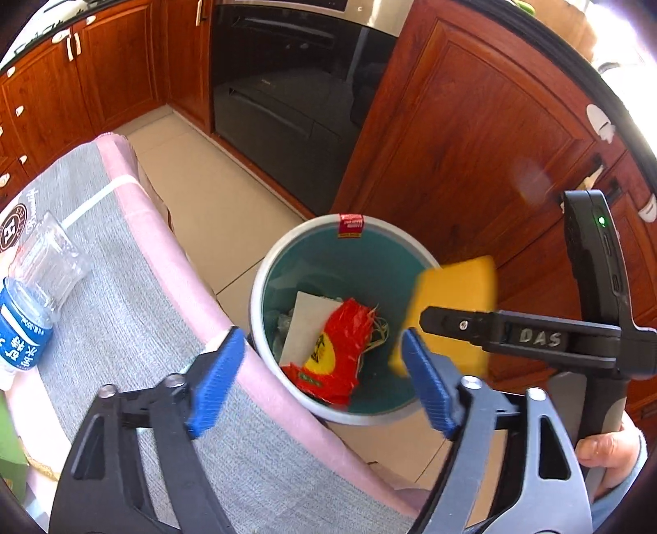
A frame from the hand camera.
Find out if the oven at (288,95) is farther than 8 inches from the camera
Yes.

Pixel (217,430) vs the red snack wrapper at (337,349): is the first one nearer the camera?
Yes.

Tell me how far into the scene pixel (176,381) sits, measured from the camera. In inches, please.
Roughly 2.6 inches.

